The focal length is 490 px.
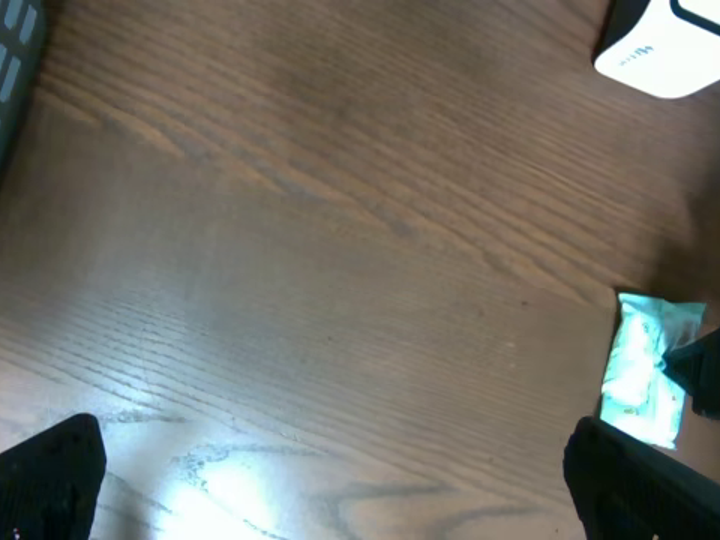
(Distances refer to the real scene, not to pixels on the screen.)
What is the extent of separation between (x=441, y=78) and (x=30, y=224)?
320 mm

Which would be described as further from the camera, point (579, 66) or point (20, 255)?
point (579, 66)

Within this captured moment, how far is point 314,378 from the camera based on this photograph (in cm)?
37.6

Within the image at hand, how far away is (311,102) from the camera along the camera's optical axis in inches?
14.23

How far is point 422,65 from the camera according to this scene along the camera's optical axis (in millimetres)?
380

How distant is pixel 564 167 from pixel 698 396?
19.6 centimetres

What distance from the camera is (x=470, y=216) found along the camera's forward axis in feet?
1.305

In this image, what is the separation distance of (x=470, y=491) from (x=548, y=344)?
0.462 feet

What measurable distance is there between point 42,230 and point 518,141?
0.366 metres

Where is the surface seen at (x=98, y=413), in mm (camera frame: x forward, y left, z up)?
(340, 189, -104)

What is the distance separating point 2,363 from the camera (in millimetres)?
322

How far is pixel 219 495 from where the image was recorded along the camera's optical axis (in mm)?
365

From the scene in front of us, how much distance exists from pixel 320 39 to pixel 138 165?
0.531 feet

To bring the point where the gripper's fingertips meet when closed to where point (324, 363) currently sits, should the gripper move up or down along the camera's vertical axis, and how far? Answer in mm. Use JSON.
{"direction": "down", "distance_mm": 39}

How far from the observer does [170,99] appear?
33.7 centimetres

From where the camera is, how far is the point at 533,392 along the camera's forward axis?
423mm

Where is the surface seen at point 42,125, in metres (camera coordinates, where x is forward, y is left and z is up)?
(0.318, 0.217, 0.099)

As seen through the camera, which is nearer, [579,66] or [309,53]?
[309,53]

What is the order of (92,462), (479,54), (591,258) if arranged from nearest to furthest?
1. (92,462)
2. (479,54)
3. (591,258)

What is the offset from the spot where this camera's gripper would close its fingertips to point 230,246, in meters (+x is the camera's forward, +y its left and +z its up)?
(0.259, 0.089, 0.051)

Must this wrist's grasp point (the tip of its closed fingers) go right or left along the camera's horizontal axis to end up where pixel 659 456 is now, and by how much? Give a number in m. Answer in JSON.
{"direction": "right", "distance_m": 0.053}

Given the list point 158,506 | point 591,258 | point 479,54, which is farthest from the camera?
point 591,258

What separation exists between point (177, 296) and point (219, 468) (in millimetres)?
136

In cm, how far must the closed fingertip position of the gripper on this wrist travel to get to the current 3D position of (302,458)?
30.8

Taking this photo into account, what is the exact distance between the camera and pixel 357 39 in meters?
0.367

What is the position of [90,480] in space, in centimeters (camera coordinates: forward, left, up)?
(9.3, 5.4, -4.2)

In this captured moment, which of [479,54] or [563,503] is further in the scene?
[563,503]
